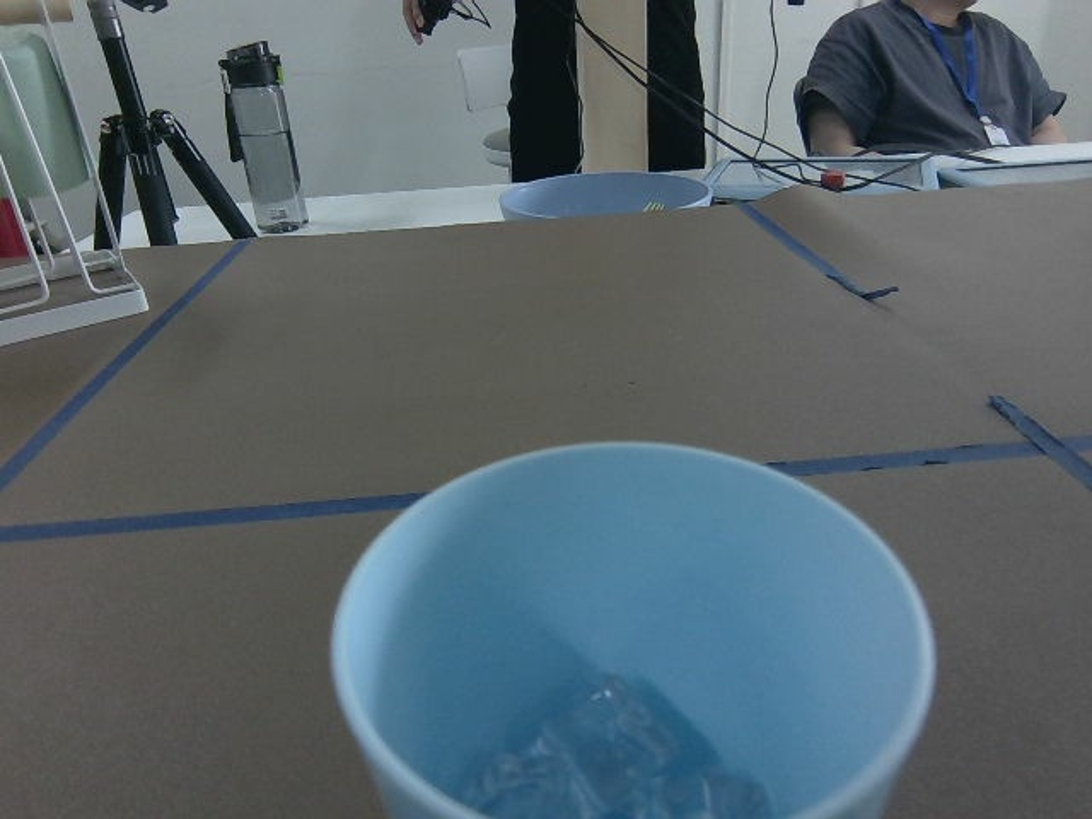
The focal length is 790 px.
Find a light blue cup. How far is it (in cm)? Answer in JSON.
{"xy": [685, 570], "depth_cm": 15.0}
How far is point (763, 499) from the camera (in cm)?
13.4
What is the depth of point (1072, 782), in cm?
17.4
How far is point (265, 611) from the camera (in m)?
0.24
